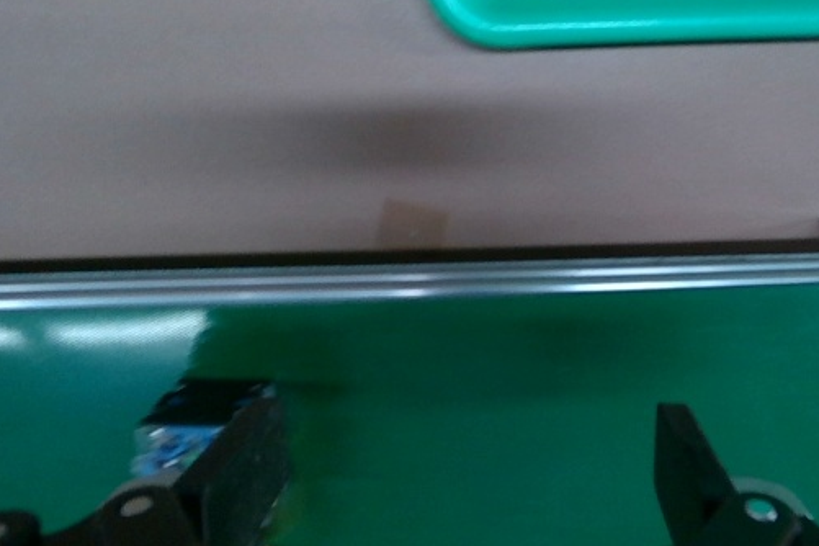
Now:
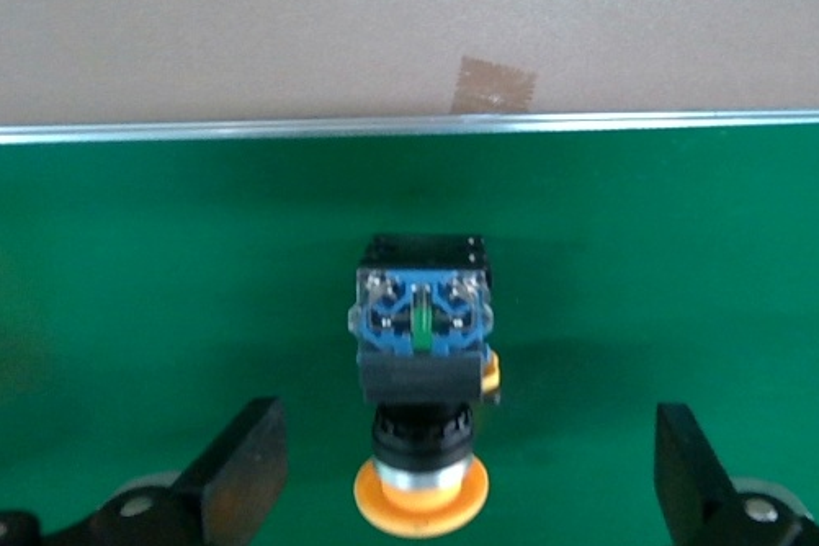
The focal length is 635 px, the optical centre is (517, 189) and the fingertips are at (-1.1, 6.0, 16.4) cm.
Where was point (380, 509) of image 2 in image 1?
out of view
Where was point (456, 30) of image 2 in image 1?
[378, 177]
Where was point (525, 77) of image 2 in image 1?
[438, 215]
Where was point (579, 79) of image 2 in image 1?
[486, 215]
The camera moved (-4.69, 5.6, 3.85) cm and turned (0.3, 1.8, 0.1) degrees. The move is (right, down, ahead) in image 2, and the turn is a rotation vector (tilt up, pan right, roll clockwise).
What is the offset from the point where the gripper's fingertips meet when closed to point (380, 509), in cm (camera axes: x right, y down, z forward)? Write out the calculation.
Same point in image 1: out of view, so can't triangulate
Depth by eye ≈ 15.6 cm
Right of the camera = (x - centre x) × depth / focal length = (380 - 517) × 15.6 / 635 = -3.4 cm
Down from the camera = (y - centre y) × depth / focal length = (509 - 189) × 15.6 / 635 = 7.9 cm
Offset = (right, down, depth) - fingertips = (-3.4, 7.9, 15.6) - (-1.1, 6.0, 16.4) = (-2.3, 1.9, -0.8) cm
Between the fingers? no
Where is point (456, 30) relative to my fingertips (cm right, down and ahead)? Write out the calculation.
Same point in image 1: (378, 177)
Lens distortion: small
With the camera's turn undone = (378, 177) rotated by (-0.3, -1.8, -0.1) degrees = (357, 181)
Parallax in y = 181 - 30 = 151 px
Pixels from centre = 181 - 189 = -8 px
Depth = (focal length × move down - pixels from centre × move ahead) / parallax = (635 × 5.6 - (-8) × 3.85) / 151 = (3556 - (-30.8)) / 151 = 3586.8 / 151 = 23.8 cm
Right of the camera = (x - centre x) × depth / focal length = (456 - 517) × 23.8 / 635 = -2.3 cm
Down from the camera = (y - centre y) × depth / focal length = (30 - 189) × 23.8 / 635 = -6.0 cm
Offset = (right, down, depth) - fingertips = (-2.3, -6.0, 23.8) - (-1.1, 6.0, 16.4) = (-1.2, -12.0, 7.4) cm
Between the fingers? no
